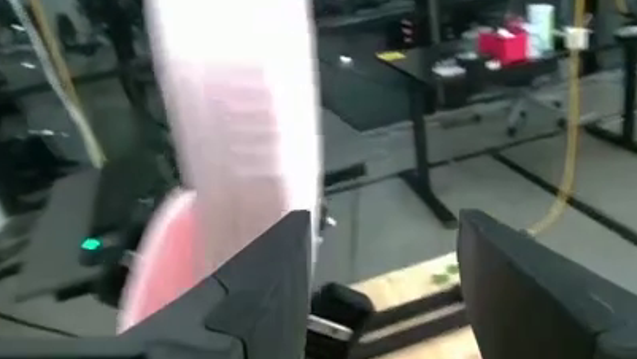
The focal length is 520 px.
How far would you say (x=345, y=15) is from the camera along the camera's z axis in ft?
12.906

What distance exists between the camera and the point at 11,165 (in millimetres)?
3674

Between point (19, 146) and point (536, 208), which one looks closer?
point (536, 208)

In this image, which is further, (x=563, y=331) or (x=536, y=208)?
(x=536, y=208)

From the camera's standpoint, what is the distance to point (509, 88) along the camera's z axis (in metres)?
3.988

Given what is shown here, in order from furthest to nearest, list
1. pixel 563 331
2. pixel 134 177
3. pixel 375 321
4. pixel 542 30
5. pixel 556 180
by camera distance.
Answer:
pixel 556 180, pixel 542 30, pixel 134 177, pixel 375 321, pixel 563 331

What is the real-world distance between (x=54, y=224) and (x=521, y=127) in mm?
3333

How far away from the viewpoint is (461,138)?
3.745 m

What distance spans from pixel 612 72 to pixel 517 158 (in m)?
2.011

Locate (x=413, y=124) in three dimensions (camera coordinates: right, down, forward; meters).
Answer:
(0.559, -0.321, 2.965)

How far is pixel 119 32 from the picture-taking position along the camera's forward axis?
3.532 m

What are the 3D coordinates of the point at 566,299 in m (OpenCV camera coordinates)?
(0.033, 0.016, 0.067)

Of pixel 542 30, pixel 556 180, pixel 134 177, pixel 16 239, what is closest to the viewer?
pixel 134 177

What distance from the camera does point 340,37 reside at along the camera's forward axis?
3.954 m

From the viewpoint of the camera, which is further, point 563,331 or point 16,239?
point 16,239

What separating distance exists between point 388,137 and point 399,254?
158.7 cm

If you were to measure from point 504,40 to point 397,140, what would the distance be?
154.9cm

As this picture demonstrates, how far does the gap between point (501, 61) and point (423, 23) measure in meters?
1.665

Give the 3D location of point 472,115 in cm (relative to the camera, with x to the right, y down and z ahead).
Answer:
(127.5, -53.1, 416.3)

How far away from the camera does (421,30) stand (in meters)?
4.016

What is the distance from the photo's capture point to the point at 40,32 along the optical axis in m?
3.437

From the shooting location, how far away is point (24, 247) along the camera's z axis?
3362 mm

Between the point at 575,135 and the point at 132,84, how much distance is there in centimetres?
313.7
